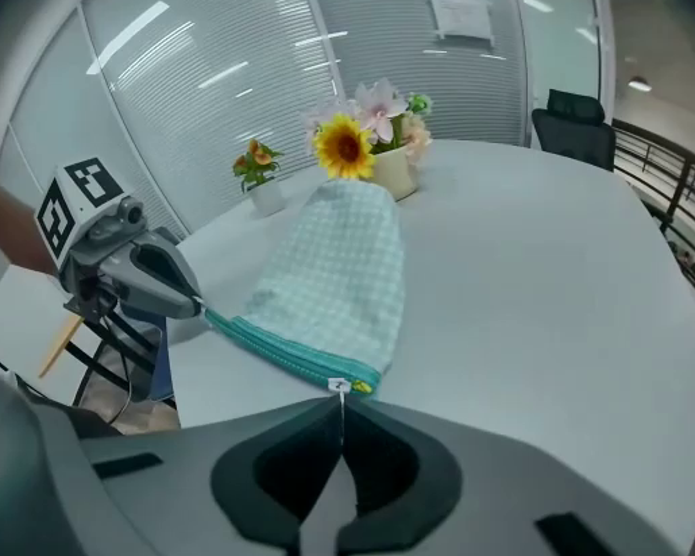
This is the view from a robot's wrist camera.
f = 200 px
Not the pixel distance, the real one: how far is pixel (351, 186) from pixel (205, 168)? About 117.1cm
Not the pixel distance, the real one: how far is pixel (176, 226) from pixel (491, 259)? About 156.7cm
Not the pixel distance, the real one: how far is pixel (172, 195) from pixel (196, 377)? About 133.6cm
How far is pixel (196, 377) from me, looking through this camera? About 15.6cm
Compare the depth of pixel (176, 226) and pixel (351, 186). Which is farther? Pixel (176, 226)
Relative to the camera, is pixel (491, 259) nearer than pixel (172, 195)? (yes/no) Yes
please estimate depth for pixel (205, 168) About 91.7cm
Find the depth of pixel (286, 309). About 17.5cm
